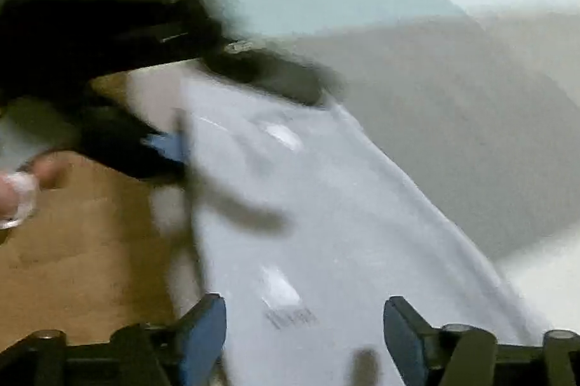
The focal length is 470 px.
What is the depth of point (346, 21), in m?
0.410
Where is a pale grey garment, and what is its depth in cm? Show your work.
Position in the image: (323, 242)
Edges: (206, 276), (452, 224)
Span in pixels = √((452 − 206)² + (276 − 224)²) = 251 px
True span ≈ 13.0 cm
Depth = focal length × true span / span in pixels = 470 × 13.0 / 251 = 24.3 cm
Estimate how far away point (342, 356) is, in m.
0.196
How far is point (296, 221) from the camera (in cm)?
24.3
